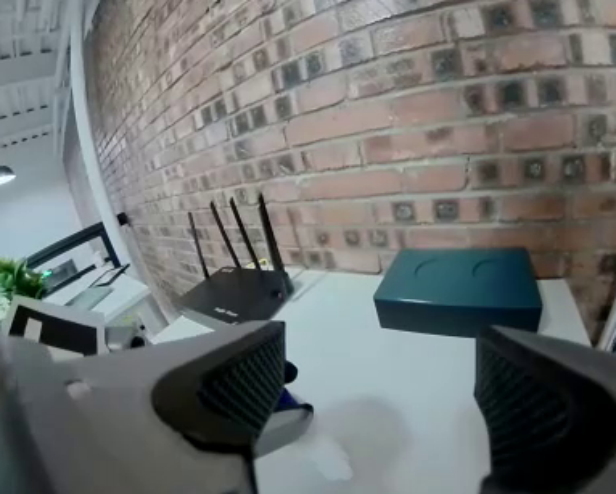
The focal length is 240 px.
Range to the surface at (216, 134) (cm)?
It's about 63 centimeters away.
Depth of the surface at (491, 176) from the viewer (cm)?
About 29 centimeters.
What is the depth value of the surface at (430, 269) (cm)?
The surface at (430, 269) sits about 37 centimeters away.
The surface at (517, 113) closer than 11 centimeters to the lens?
No
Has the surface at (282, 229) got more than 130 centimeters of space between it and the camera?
No
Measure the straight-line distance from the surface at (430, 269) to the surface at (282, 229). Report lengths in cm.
Close to 39 centimeters.
